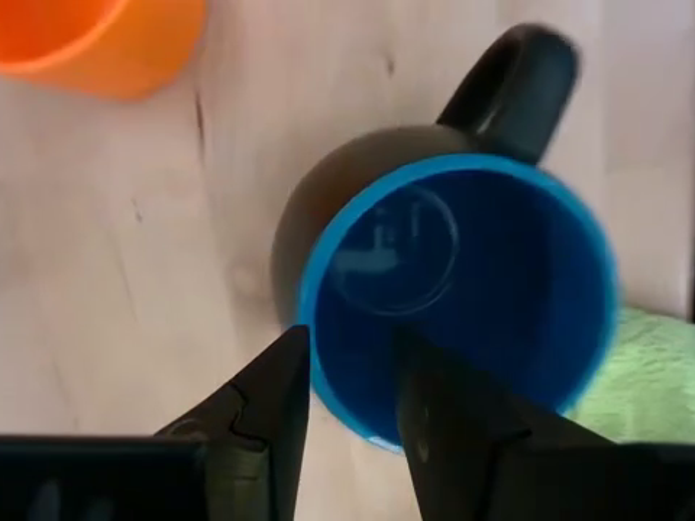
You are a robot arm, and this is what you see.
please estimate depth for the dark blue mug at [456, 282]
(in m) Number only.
0.200
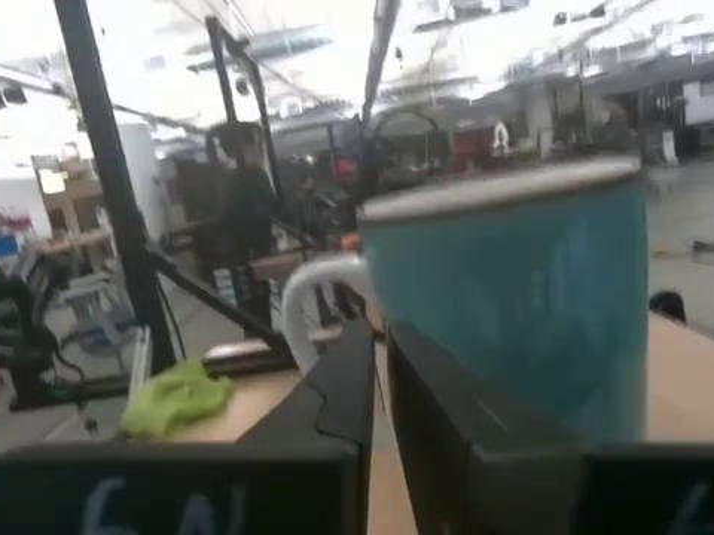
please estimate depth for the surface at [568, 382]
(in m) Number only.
0.165
